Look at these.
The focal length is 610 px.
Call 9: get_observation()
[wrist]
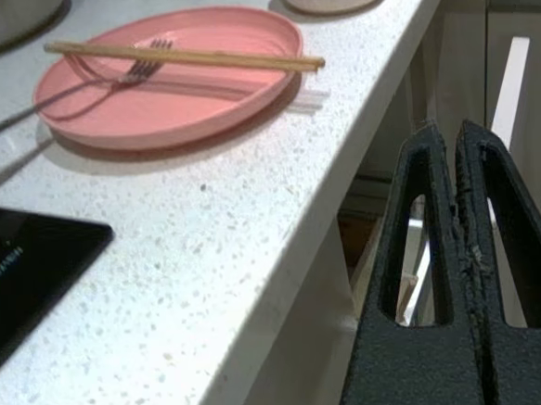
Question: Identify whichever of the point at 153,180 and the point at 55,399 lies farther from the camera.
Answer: the point at 153,180

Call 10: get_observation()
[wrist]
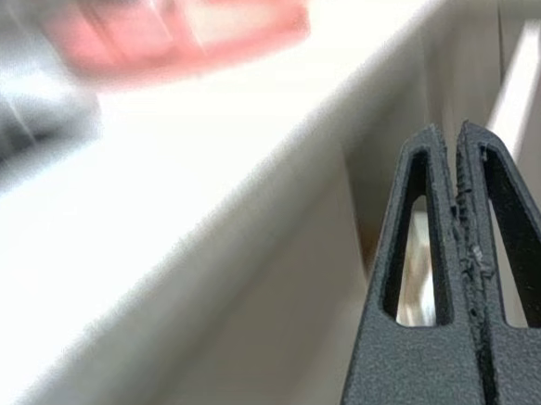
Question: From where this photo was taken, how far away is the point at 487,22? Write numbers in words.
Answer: seventy-one centimetres

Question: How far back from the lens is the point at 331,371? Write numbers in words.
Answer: forty-eight centimetres

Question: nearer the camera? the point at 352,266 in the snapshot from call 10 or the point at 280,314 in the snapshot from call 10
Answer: the point at 280,314 in the snapshot from call 10

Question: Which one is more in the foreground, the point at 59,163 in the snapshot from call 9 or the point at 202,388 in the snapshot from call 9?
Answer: the point at 202,388 in the snapshot from call 9

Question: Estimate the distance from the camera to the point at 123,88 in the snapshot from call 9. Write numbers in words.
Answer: fifty-two centimetres

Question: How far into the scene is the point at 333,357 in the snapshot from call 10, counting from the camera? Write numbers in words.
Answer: forty-eight centimetres

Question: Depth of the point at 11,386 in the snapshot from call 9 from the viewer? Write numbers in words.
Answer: thirty-one centimetres

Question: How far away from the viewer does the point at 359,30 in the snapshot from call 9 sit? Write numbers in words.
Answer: fifty-four centimetres

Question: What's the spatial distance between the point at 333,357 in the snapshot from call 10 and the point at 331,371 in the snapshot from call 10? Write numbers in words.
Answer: one centimetre

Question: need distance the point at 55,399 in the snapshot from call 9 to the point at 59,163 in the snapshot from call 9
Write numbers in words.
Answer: twenty centimetres

